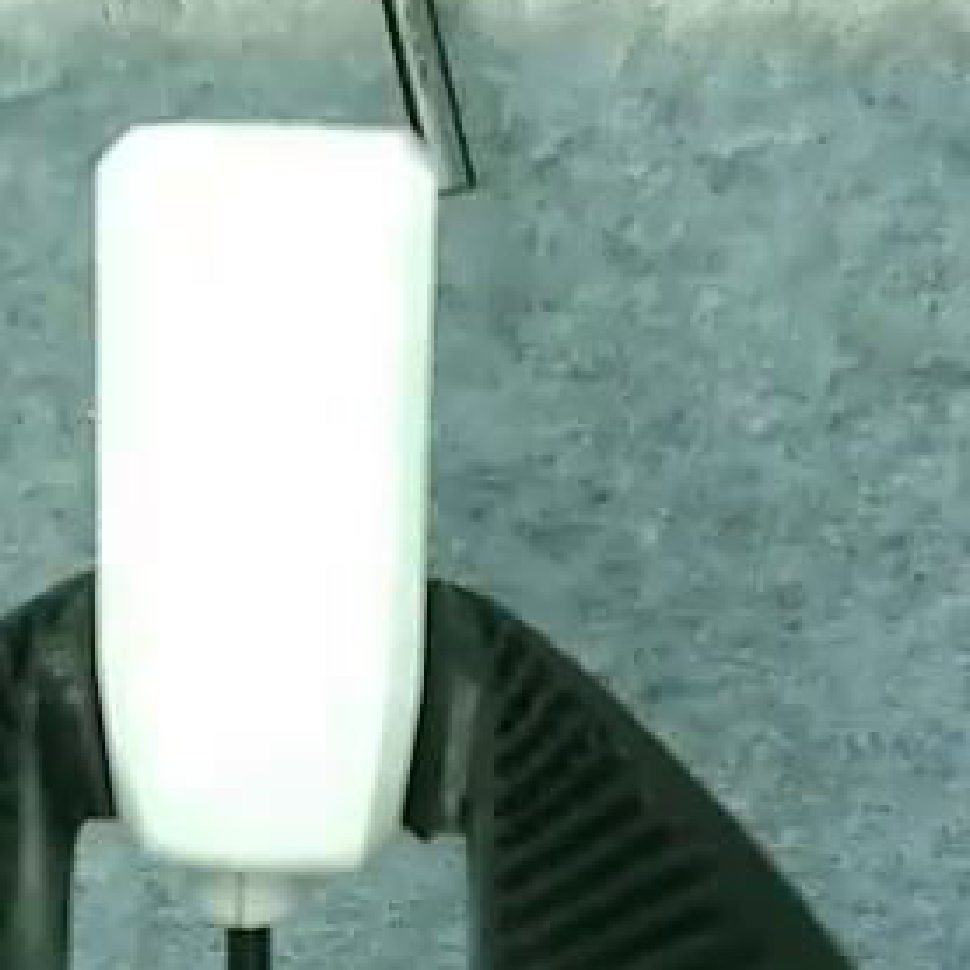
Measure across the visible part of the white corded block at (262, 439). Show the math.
Actual size ≈ 5.9 cm
Edges: (256, 922), (267, 124)
Size in pixels = √((267 − 256)² + (922 − 124)²) = 798 px
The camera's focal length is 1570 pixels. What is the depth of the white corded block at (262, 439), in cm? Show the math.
Distance = focal length × actual size ÷ size in pixels = 1570 × 5.9 ÷ 798 = 11.6 cm
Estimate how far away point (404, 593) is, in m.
0.114
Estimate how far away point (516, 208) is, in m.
0.192
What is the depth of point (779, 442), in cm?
20.4
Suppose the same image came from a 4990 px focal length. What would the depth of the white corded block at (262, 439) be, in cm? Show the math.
Distance = focal length × actual size ÷ size in pixels = 4990 × 5.9 ÷ 798 = 36.9 cm
